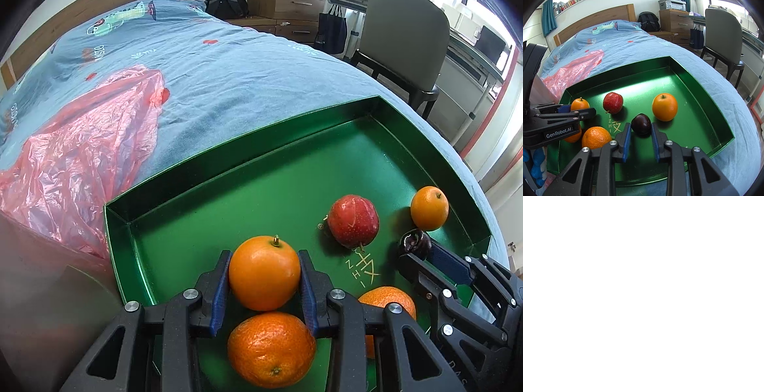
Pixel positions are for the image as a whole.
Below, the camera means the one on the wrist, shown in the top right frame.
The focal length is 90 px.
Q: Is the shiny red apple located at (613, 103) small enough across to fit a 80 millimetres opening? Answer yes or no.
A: Yes
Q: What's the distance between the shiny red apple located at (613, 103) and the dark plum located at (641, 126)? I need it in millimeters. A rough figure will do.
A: 57 millimetres
